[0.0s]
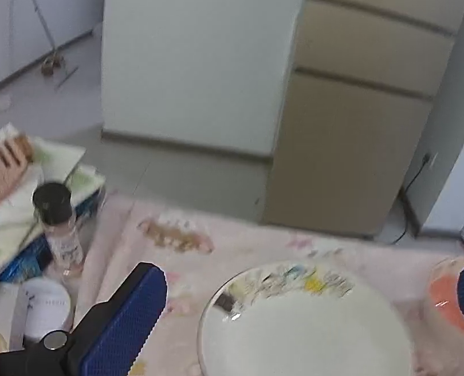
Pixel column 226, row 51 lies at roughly 155 cm from the camera.
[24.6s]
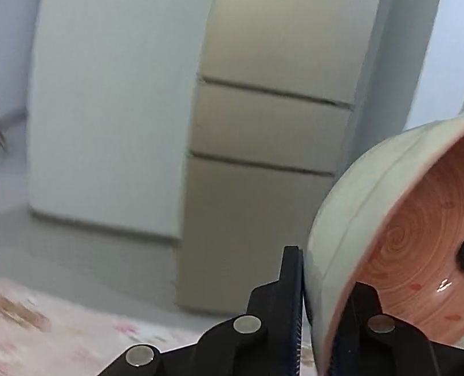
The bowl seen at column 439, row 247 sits 13 cm from the camera.
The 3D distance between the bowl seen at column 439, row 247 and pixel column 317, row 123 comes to 102 cm.
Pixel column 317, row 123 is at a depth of 111 cm.
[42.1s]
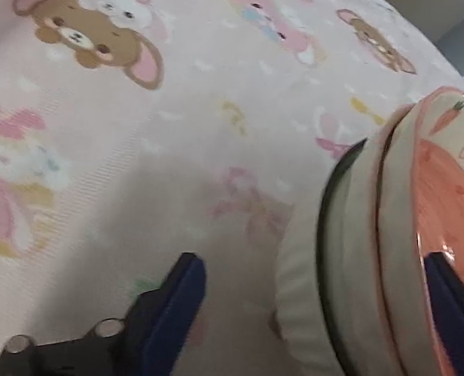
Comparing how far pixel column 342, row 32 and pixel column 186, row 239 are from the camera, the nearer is pixel column 186, row 239.
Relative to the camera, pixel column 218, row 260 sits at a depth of 14 cm.
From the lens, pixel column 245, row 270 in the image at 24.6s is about 133 cm away.
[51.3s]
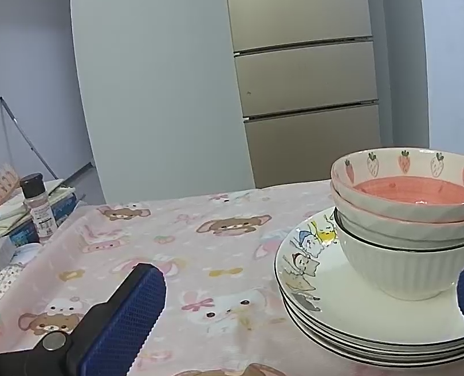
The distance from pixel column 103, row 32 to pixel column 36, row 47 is 184 cm.
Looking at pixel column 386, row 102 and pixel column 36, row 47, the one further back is pixel column 36, row 47.
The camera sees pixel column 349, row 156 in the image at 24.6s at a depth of 169 cm.
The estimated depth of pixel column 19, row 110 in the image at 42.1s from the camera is 12 cm.
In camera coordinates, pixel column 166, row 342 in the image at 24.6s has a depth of 43 cm.
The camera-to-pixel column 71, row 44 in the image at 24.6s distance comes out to 147 cm.
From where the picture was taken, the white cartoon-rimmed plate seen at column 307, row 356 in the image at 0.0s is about 31 cm away.
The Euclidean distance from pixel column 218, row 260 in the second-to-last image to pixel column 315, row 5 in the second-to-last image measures 23 cm.
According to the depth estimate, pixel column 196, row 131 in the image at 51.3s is 185 cm from the camera.
